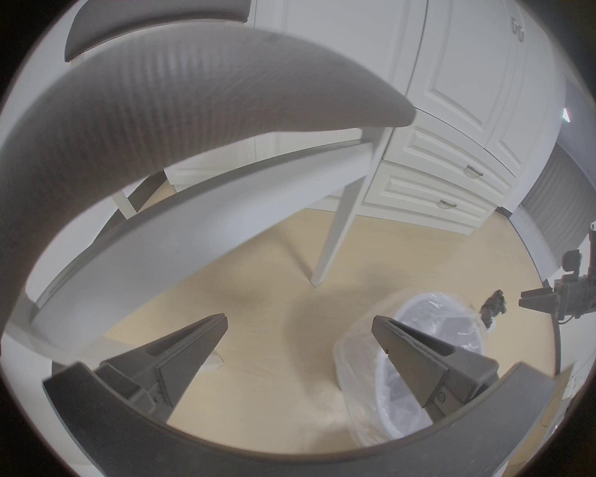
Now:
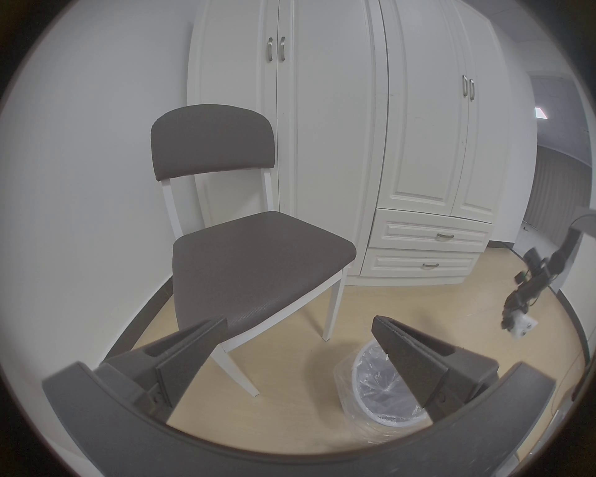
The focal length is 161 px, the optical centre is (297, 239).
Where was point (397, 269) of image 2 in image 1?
[410, 200]
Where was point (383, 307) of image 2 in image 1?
[388, 247]
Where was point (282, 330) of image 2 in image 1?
[254, 270]
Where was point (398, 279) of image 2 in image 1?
[408, 213]
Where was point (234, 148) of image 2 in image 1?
out of view
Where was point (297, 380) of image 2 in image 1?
[275, 344]
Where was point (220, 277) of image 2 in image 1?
out of view
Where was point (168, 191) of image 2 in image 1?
out of view
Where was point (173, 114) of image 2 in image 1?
out of view
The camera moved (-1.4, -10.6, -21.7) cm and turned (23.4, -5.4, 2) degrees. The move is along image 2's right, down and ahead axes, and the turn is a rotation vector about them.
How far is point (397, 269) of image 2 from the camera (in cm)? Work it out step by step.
In image 1: (410, 200)
Lens distortion: too large to triangulate
Depth by eye ≈ 74.8 cm
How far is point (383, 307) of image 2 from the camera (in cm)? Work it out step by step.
In image 1: (388, 247)
Lens distortion: too large to triangulate
Depth by eye ≈ 69.8 cm
